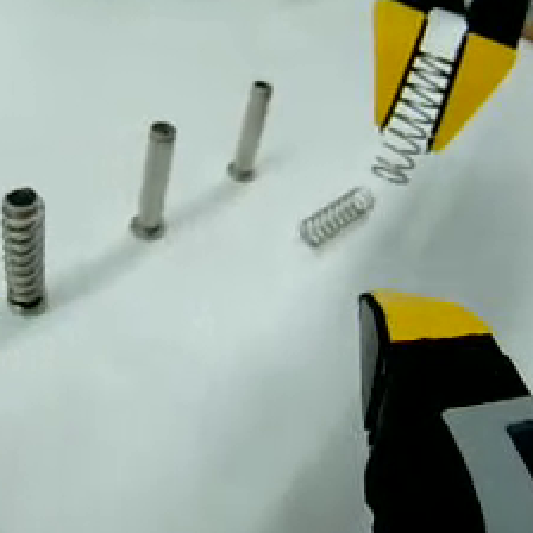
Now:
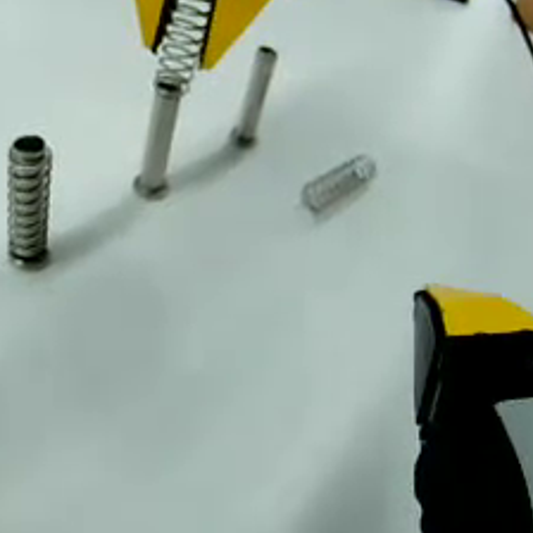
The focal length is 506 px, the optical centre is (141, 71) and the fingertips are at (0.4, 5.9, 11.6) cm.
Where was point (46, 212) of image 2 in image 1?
[41, 262]
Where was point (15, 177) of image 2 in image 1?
[9, 229]
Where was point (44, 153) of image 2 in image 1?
[36, 205]
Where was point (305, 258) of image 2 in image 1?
[305, 292]
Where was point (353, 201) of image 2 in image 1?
[352, 234]
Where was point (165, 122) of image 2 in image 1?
[160, 163]
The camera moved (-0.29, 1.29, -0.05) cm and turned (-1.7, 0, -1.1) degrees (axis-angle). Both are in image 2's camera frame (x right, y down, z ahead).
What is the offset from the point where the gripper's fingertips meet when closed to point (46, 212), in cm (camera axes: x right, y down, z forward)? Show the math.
In image 1: (41, 262)
Lens distortion: too large to triangulate
Depth by eye ≈ 18.3 cm
Right of the camera ≈ -3.6 cm
Down from the camera ≈ 5.3 cm
From the fingertips = (right, down, depth) - fingertips = (-3.6, 5.3, 18.3) - (0.4, 5.9, 11.6) = (-4.0, -0.6, 6.7) cm
Between the fingers? no
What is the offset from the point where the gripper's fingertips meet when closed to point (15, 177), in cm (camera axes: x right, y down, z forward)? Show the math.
In image 1: (9, 229)
Lens distortion: too large to triangulate
Depth by eye ≈ 16.8 cm
Right of the camera ≈ -4.4 cm
Down from the camera ≈ 3.7 cm
From the fingertips = (right, down, depth) - fingertips = (-4.4, 3.7, 16.8) - (0.4, 5.9, 11.6) = (-4.8, -2.2, 5.2) cm
Between the fingers? no
